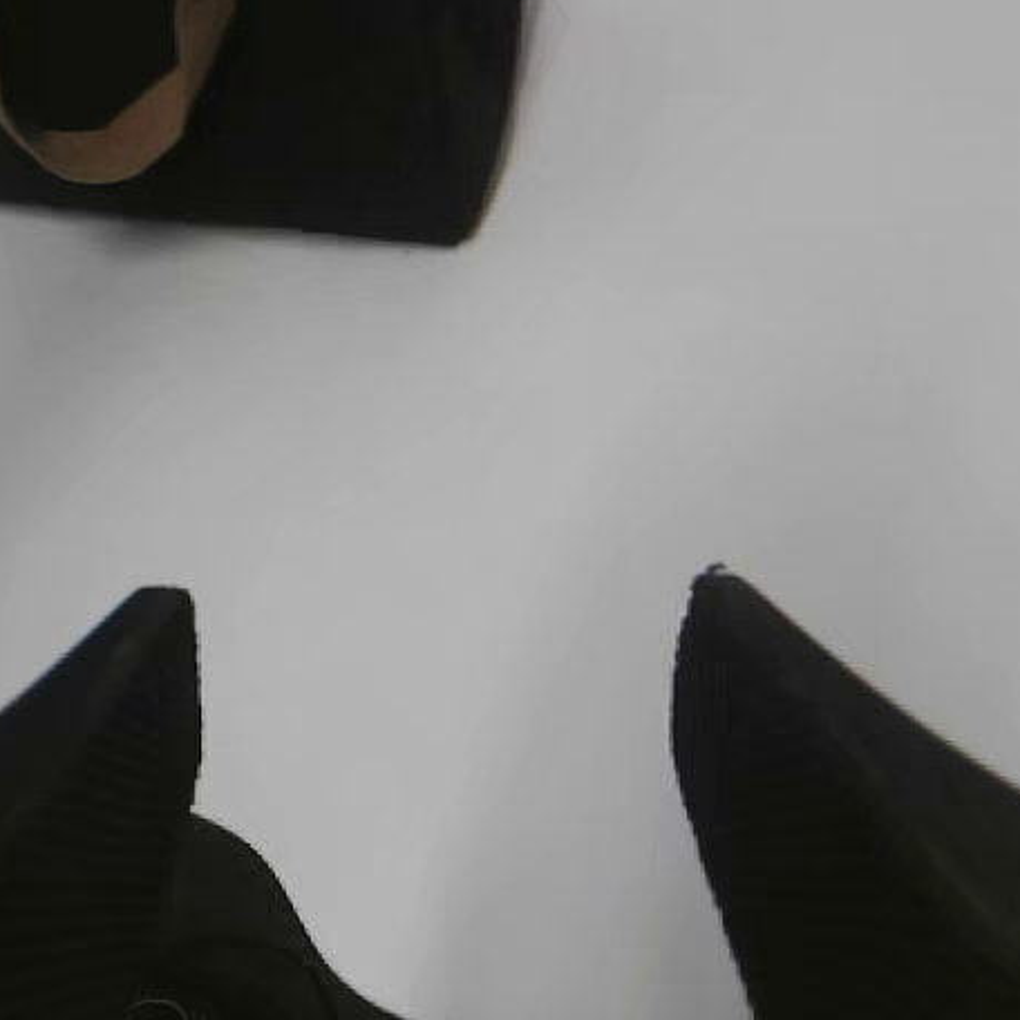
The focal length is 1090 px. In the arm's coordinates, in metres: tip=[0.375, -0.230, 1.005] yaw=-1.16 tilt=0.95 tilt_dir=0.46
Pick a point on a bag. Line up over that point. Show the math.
Bag: pixel (332, 104)
Going straight down, the gripper lands at: (485, 923)
Gap right in the picture ≈ -0.043 m
Gap up in the picture ≈ 0.254 m
Picture right, in the arm's axes = (cos(yaw), sin(yaw)) = (cos(-1.16), sin(-1.16)) = (0.399, -0.917)
Picture up, in the arm's axes = (-sin(yaw), cos(yaw)) = (0.917, 0.399)
Move = gap right · picture right + gap up · picture up = -0.043 · (0.399, -0.917) + 0.254 · (0.917, 0.399) = (0.216, 0.141) m
Goal = tip + move = (0.375, -0.230) + (0.216, 0.141) = (0.591, -0.089) m
Length of the move = √(0.216² + 0.141²) = 0.258 m
Lined up before the move (within 0.02 m)? 0.258 ≥ 0.02, so no
